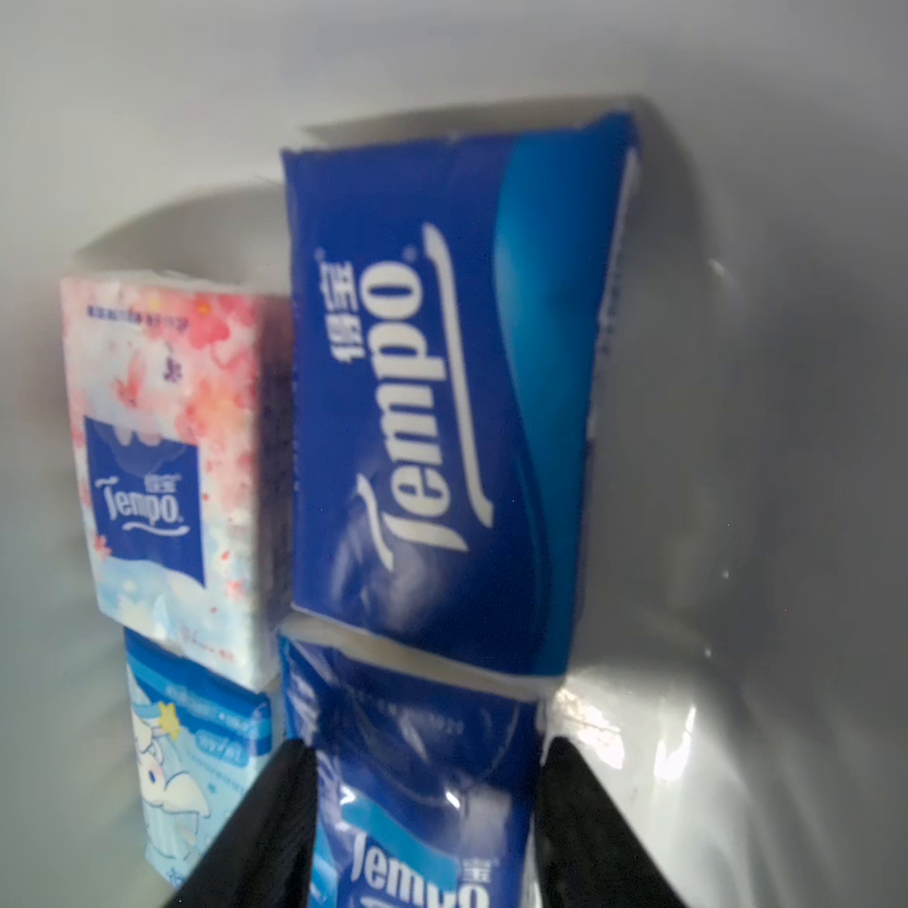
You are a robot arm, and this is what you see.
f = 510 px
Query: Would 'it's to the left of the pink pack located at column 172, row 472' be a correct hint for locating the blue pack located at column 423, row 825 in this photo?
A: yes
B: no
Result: B
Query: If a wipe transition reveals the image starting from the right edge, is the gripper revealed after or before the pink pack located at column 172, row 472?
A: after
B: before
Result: B
